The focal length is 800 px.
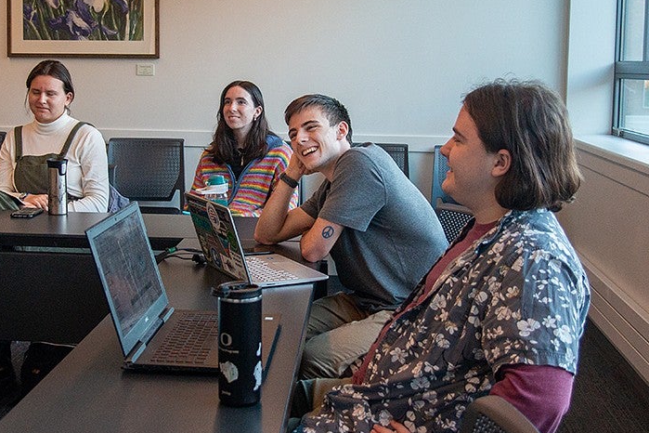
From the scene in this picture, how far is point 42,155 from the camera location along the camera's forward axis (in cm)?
341

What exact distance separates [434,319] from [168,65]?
3.94 m

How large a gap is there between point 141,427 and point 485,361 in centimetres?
60

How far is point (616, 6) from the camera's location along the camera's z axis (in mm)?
4746

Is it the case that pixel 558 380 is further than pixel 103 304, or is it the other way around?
pixel 103 304

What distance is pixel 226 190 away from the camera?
3.49m

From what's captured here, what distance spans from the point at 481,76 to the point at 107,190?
258cm

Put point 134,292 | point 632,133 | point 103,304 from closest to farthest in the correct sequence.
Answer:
point 134,292
point 103,304
point 632,133

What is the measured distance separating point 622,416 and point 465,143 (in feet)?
6.58

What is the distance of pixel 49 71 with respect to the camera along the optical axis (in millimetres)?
3369

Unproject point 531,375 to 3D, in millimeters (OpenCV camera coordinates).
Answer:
(320, 245, 1271)

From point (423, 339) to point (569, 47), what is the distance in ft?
12.4

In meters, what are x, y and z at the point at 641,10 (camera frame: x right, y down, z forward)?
(1.78, -1.16, 4.47)

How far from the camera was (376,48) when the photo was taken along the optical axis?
499cm

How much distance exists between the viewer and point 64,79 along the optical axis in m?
3.40

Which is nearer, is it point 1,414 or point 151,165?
point 1,414

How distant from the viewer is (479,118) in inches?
59.9

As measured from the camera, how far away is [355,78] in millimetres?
5031

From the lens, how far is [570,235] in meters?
4.76

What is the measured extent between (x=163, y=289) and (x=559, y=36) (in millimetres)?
3734

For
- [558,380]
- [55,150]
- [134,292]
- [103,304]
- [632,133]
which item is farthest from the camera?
[632,133]

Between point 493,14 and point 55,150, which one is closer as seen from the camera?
point 55,150

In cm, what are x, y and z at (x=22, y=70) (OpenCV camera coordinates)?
(-199, -96, 516)
